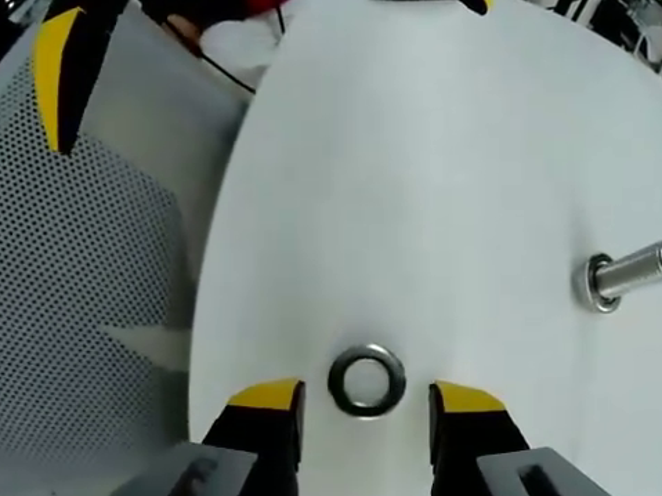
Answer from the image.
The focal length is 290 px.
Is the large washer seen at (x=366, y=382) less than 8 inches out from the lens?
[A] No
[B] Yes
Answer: [B]
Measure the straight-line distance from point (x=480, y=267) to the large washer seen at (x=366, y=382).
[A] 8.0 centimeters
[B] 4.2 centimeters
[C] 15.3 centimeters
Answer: [A]
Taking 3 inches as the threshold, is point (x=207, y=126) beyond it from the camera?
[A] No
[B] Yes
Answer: [B]
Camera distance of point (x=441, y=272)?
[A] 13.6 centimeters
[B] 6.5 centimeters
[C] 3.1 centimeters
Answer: [A]
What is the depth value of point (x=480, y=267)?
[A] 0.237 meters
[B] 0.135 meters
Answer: [B]
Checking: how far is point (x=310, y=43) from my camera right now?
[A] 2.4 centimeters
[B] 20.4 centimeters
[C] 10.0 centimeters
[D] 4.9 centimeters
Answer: [B]
